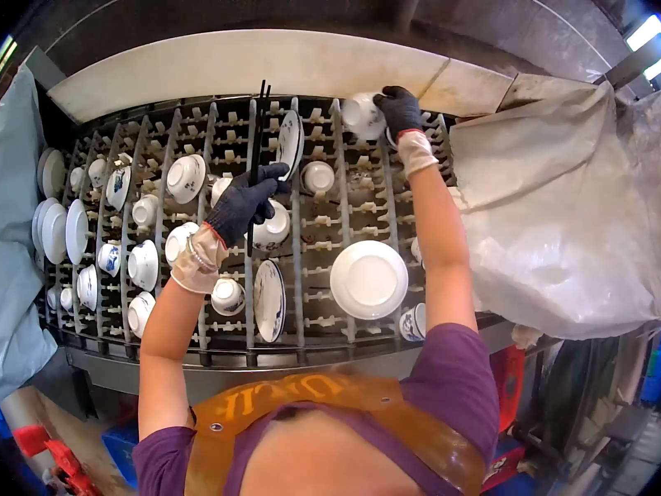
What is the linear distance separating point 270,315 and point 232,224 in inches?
9.20

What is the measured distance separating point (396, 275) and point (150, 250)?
508 millimetres

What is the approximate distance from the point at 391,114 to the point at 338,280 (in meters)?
0.319

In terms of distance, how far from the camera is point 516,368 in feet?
2.035

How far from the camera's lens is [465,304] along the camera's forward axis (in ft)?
0.979

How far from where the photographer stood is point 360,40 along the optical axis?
0.338 m

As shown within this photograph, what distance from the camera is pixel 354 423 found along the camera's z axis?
0.187 meters

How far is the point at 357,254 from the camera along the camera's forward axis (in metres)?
0.499

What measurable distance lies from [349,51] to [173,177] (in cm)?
43.9

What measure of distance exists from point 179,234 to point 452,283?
488 millimetres

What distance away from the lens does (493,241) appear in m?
0.463

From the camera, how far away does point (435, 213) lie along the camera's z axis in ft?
1.182

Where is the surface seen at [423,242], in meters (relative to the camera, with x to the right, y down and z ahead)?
(0.145, -0.008, 0.378)

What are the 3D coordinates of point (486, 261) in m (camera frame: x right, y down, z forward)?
(0.331, 0.029, 0.468)

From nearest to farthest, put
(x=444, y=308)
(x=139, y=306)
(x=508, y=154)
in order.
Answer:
(x=444, y=308) < (x=139, y=306) < (x=508, y=154)

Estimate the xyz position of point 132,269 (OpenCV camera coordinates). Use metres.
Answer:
(-0.425, 0.046, 0.420)

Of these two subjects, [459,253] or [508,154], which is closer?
[459,253]

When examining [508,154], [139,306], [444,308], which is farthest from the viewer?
[508,154]

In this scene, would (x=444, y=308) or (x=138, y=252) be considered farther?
(x=138, y=252)

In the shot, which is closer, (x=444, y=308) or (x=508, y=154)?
(x=444, y=308)

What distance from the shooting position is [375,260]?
493 mm

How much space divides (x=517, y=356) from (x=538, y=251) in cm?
42.7

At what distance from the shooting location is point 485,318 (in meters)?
0.524
